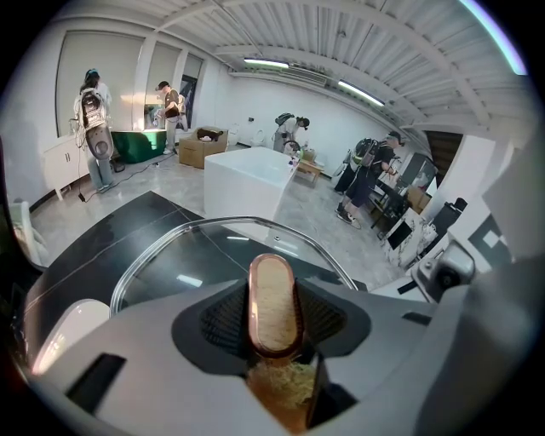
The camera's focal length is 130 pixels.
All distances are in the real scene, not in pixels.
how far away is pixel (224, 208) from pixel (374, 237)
2.45 metres
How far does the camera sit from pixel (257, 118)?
3.63 metres
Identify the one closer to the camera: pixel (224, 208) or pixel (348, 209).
pixel (224, 208)
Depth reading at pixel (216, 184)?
1.05 metres
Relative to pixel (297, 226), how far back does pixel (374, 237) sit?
0.37 metres
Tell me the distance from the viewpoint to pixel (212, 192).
1.11 metres
